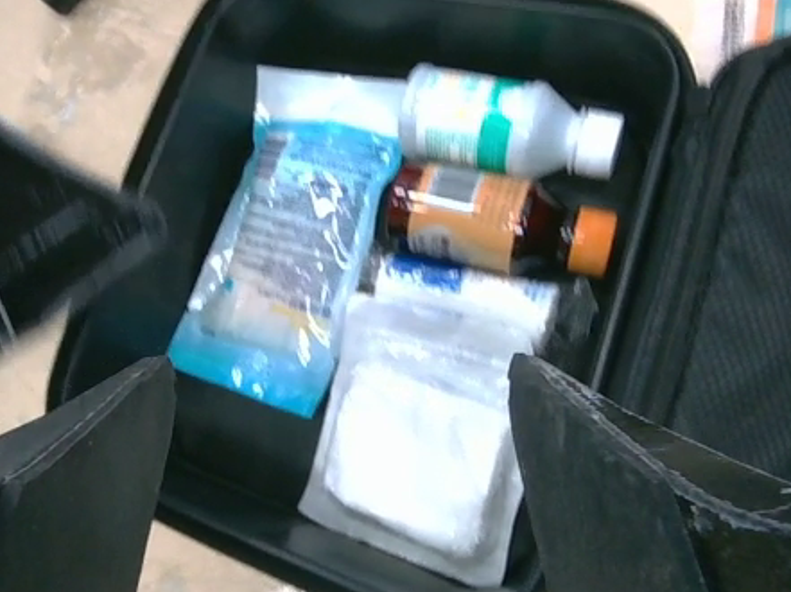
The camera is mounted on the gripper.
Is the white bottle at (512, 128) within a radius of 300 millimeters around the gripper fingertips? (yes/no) Yes.
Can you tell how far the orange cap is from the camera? Approximately 299 millimeters.
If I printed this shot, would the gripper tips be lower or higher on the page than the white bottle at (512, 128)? Lower.
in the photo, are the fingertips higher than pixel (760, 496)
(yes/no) Yes.
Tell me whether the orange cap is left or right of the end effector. Right.
